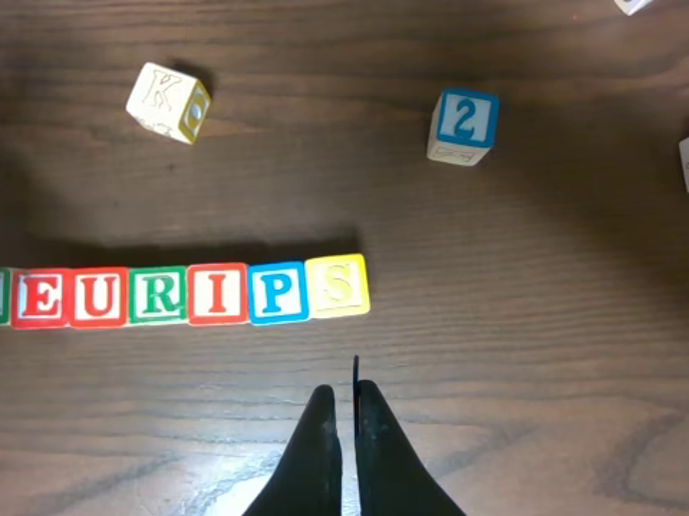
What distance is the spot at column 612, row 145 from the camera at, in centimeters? 27
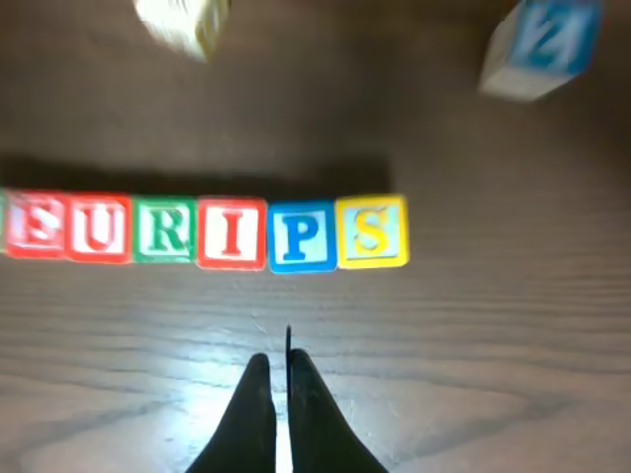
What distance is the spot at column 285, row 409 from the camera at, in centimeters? 22
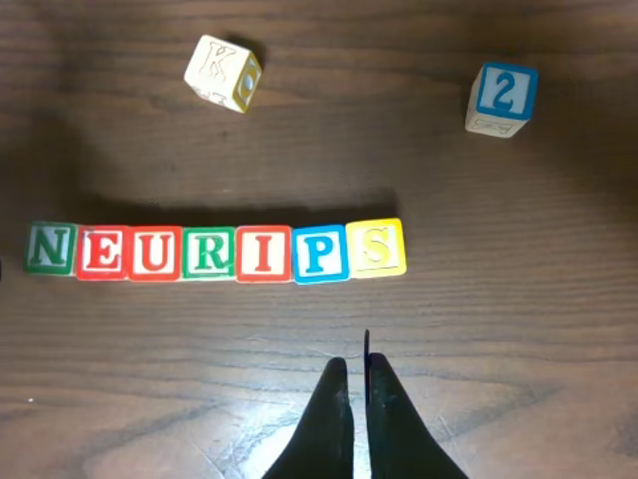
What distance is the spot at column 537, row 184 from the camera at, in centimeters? 25
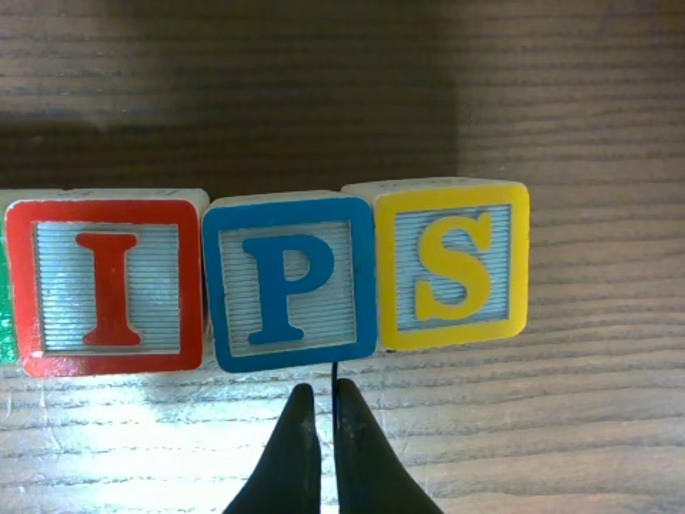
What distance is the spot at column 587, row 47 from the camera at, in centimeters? 12
